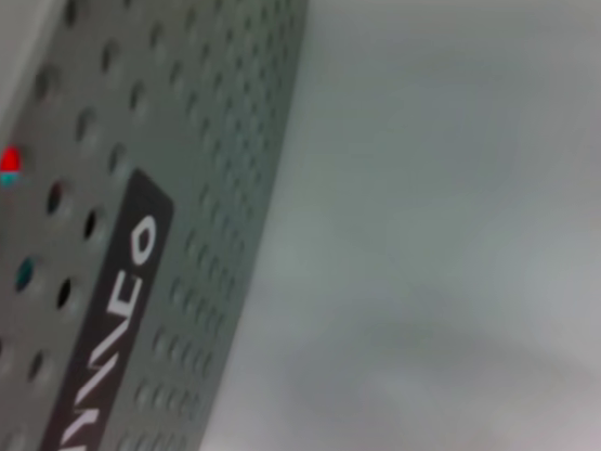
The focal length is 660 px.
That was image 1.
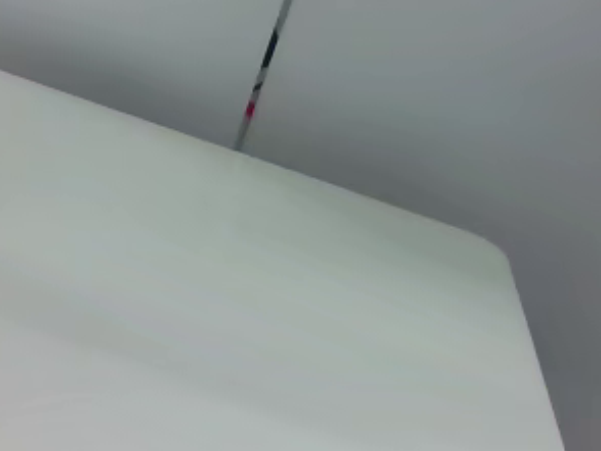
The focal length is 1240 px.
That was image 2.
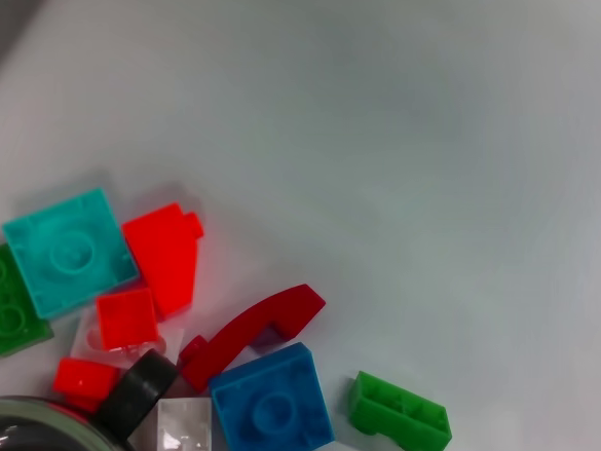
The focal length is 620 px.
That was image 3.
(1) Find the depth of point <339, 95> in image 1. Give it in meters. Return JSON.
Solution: {"estimate_m": 0.224}
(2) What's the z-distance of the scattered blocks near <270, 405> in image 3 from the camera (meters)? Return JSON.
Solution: {"estimate_m": 0.191}
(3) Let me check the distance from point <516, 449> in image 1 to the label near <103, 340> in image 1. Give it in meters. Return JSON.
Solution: {"estimate_m": 0.132}
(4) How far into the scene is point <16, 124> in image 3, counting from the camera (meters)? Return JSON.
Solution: {"estimate_m": 0.208}
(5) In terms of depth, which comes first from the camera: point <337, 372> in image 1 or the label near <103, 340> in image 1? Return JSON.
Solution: {"estimate": "label near <103, 340> in image 1"}
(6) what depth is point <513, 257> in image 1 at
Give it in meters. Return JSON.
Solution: {"estimate_m": 0.203}
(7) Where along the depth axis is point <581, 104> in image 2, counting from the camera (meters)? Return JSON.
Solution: {"estimate_m": 0.857}
